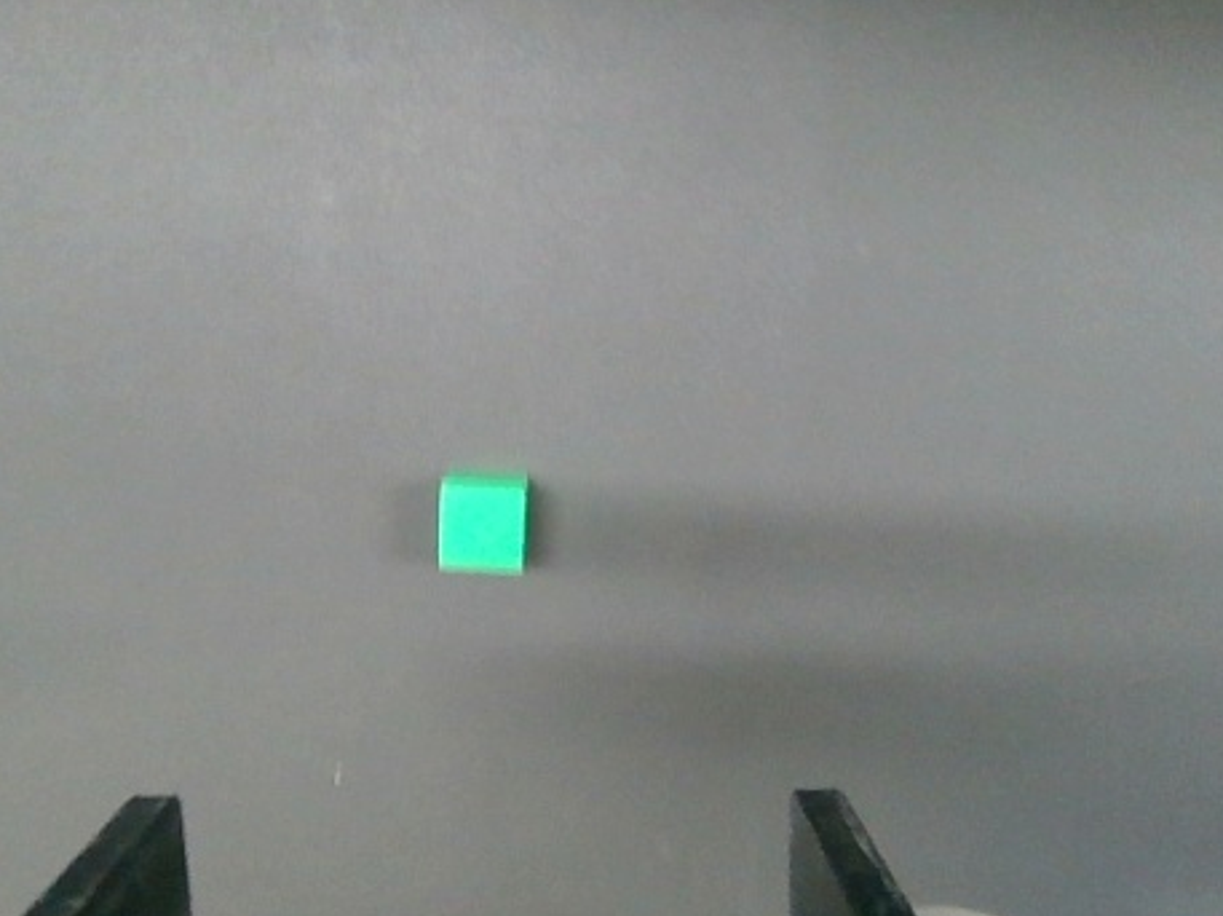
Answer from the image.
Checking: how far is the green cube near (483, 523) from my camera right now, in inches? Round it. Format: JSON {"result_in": 17}
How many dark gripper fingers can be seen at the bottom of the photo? There are two dark gripper fingers.
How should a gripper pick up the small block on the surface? Grip it gently by opposite sides.
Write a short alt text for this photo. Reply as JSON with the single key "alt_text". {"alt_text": "A small green cube on a plain grey surface, with two dark gripper fingers at the bottom edge."}
